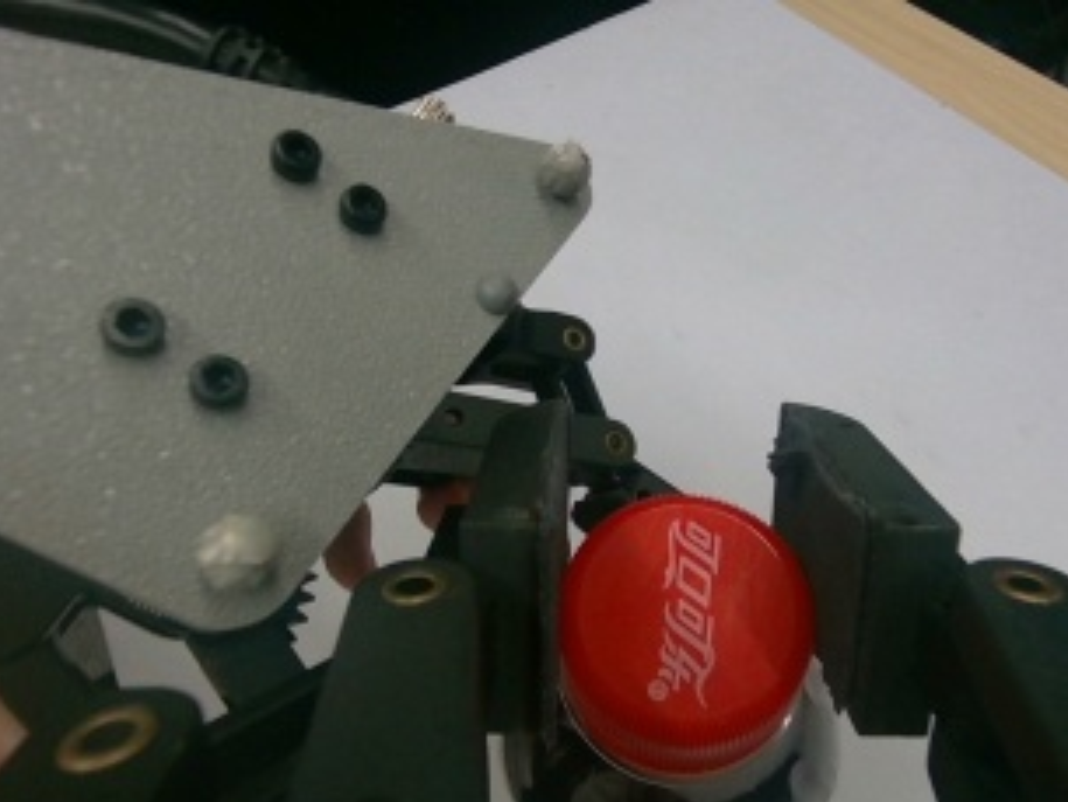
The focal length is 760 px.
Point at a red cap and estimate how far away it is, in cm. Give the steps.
Location: (688, 628)
Endpoints: (664, 781), (707, 497)
Size in the image = sqrt((707 - 664)^2 + (781 - 497)^2) = 287 px
Real size ≈ 3.5 cm
Distance = focal length * real size / size in the image = 760 * 3.5 / 287 = 9.3 cm
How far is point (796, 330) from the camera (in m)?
0.35
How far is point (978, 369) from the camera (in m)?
0.34
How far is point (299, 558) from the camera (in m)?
0.05
